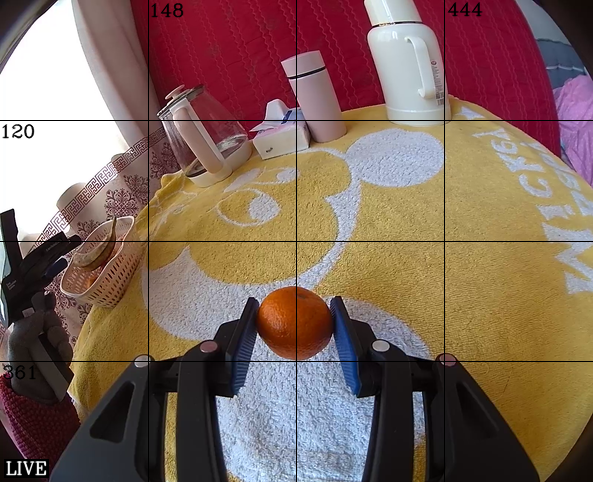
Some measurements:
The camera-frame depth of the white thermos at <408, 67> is 23cm.
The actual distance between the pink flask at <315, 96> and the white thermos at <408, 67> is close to 16cm.
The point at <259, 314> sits 11cm from the camera.
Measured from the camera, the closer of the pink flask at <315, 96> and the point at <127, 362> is the point at <127, 362>.
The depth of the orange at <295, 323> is 10cm.
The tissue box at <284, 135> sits 35cm from the camera.
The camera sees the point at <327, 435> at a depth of 9cm.
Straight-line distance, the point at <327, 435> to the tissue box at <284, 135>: 39cm.
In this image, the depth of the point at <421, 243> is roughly 16cm.
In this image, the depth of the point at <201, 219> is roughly 30cm.
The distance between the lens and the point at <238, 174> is 39cm.
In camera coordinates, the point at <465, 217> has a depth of 15cm.
